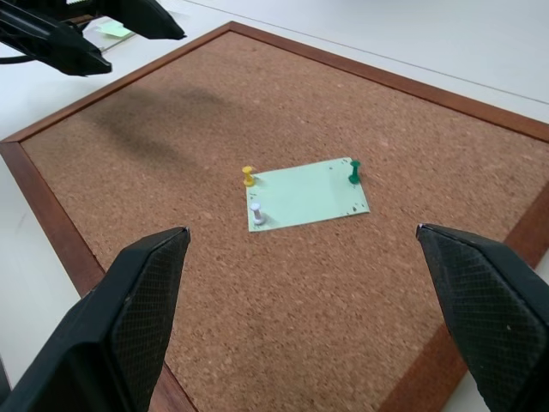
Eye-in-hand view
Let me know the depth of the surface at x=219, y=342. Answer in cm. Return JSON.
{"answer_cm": 16.7}
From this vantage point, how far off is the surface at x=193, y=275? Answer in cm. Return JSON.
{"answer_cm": 19.4}
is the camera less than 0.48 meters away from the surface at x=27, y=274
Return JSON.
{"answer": true}
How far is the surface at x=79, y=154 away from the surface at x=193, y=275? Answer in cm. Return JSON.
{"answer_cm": 17.1}
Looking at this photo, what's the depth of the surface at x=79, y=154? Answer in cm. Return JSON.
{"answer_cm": 28.5}
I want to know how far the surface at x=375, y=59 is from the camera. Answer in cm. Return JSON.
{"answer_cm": 33.7}
